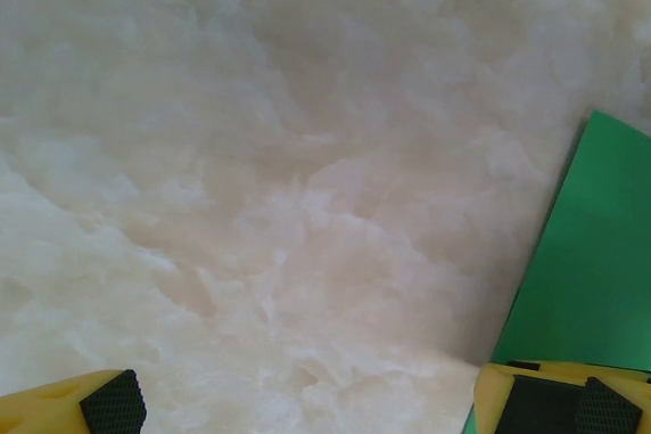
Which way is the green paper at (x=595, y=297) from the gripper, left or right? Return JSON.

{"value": "right"}

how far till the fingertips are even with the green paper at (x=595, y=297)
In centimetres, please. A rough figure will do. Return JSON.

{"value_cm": 13}

